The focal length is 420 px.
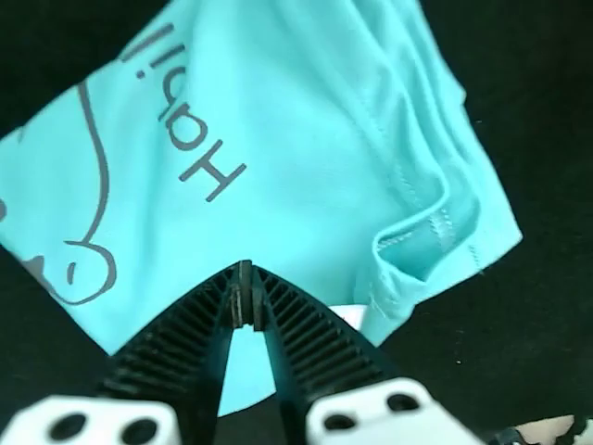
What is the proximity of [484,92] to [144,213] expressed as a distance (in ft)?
0.510

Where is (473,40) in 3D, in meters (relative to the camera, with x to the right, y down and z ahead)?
(0.072, -0.073, 0.171)

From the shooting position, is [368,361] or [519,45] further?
[519,45]

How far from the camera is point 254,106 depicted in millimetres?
174

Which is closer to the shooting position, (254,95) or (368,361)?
(368,361)

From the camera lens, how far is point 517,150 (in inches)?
7.24

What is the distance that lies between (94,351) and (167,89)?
0.139m

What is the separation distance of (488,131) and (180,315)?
149 millimetres

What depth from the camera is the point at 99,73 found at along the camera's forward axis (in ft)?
0.569

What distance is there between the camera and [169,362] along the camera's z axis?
0.296ft

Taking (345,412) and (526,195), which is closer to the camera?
(345,412)

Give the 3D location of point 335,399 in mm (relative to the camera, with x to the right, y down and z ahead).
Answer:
(7, 33, 79)

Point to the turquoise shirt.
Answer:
(278, 139)

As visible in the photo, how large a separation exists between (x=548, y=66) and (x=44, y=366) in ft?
0.917

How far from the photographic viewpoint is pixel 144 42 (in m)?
0.170

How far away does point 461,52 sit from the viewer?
0.567ft

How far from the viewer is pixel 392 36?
6.49 inches

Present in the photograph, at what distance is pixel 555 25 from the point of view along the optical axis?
6.66 inches
